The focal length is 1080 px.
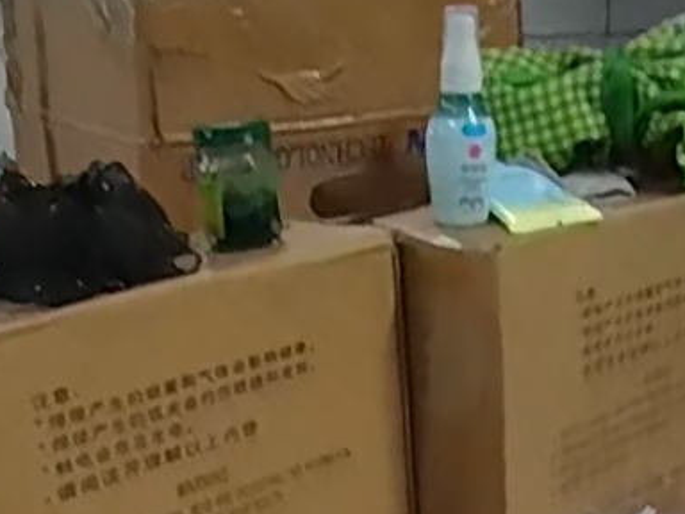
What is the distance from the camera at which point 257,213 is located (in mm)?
597

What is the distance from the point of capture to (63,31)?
1.000 metres

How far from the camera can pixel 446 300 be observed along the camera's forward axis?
0.593m

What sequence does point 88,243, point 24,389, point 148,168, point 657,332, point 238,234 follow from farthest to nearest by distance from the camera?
point 148,168 → point 657,332 → point 238,234 → point 88,243 → point 24,389

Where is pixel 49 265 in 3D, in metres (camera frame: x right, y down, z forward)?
(-0.142, 0.004, 0.526)

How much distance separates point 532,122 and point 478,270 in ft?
0.591

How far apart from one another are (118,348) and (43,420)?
1.89 inches

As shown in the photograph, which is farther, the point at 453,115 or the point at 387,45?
the point at 387,45

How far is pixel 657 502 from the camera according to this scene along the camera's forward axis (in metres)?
0.703

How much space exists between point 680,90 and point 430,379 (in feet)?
0.813

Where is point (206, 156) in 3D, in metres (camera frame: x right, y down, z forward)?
(-0.074, -0.055, 0.595)

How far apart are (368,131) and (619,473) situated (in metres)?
0.319

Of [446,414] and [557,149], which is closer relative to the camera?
[446,414]

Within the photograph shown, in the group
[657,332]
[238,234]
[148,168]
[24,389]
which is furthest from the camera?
[148,168]

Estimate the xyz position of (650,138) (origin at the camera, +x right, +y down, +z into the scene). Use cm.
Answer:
(20.0, -7.7, 71.1)

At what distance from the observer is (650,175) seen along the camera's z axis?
2.426 ft

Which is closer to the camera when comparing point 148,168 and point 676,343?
point 676,343

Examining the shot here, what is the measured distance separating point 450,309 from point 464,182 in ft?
0.248

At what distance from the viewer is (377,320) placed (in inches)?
23.86

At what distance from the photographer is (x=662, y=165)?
0.729 meters

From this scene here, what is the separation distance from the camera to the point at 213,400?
0.544 m

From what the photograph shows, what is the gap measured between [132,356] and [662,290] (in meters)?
0.340

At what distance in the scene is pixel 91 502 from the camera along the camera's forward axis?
50.6cm
